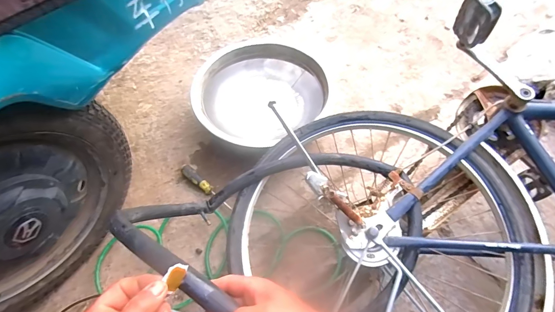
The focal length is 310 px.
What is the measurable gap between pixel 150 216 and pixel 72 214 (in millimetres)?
202

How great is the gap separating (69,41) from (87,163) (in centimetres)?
26.1

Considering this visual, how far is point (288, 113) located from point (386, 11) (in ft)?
2.132

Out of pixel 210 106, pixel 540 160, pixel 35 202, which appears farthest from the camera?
pixel 210 106

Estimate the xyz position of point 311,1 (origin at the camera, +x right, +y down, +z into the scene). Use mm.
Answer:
(135, -613, 1235)

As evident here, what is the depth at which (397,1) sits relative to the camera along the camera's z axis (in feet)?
4.022

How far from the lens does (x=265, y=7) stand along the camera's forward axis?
1210 mm

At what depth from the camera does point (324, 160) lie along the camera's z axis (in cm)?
63.9

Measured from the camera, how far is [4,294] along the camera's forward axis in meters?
0.555

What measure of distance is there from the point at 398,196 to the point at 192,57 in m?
0.811

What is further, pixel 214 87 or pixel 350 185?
pixel 214 87

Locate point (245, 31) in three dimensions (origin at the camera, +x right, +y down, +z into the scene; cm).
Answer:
(-11.3, -45.0, 112.3)

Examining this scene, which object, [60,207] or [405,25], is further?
[405,25]

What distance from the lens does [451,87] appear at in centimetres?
98.8

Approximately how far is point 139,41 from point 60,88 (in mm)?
151

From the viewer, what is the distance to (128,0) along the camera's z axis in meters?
0.462

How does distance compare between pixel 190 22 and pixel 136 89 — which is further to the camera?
pixel 190 22

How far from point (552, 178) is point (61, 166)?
2.945 feet

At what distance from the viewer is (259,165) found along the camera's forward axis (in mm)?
684

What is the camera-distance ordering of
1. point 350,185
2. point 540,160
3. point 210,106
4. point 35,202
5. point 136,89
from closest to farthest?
point 35,202
point 540,160
point 350,185
point 210,106
point 136,89

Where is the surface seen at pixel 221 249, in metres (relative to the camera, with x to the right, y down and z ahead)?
(-0.128, 0.213, 0.714)

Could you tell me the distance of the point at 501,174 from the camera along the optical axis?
23.66 inches

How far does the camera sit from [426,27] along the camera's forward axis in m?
1.142
